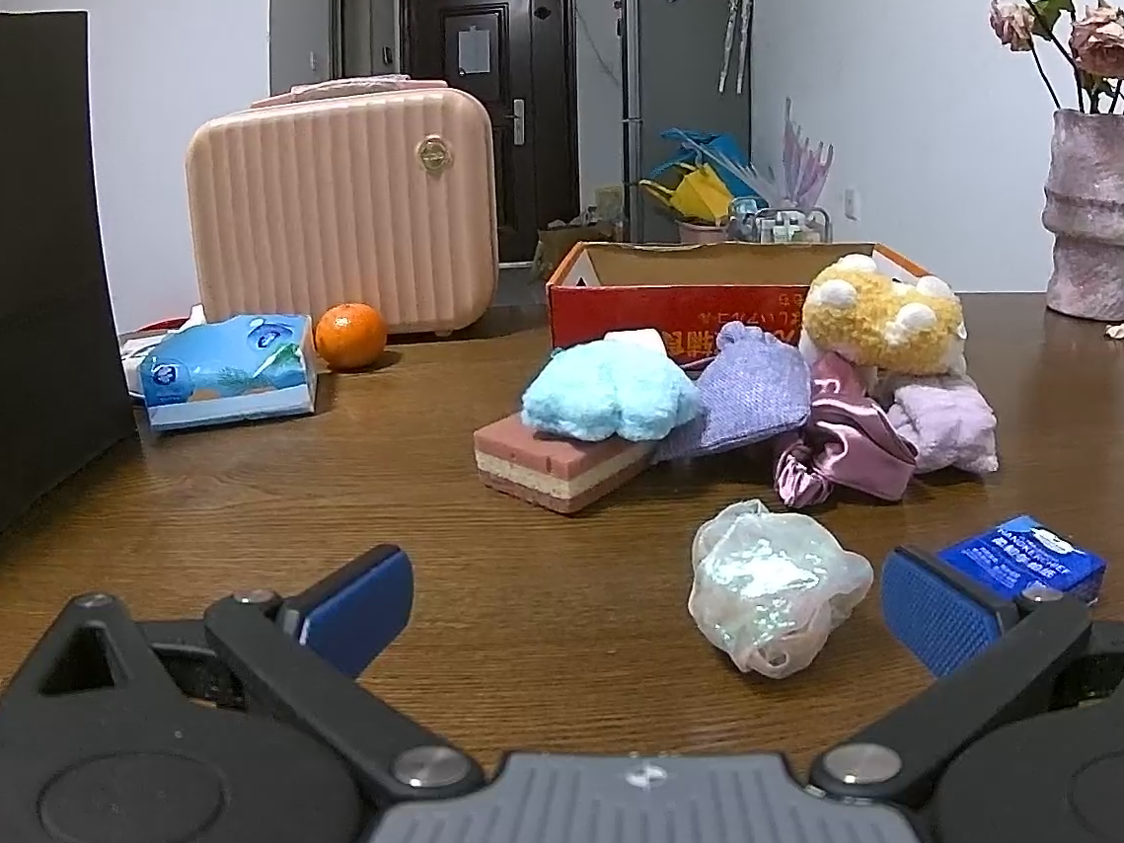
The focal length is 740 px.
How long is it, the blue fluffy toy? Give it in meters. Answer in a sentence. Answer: My estimate is 0.091 meters.
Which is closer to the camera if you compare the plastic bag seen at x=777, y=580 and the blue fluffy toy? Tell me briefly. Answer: The plastic bag, by the look of it.
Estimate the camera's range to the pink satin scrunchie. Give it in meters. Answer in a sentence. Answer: Its depth is about 0.374 meters.
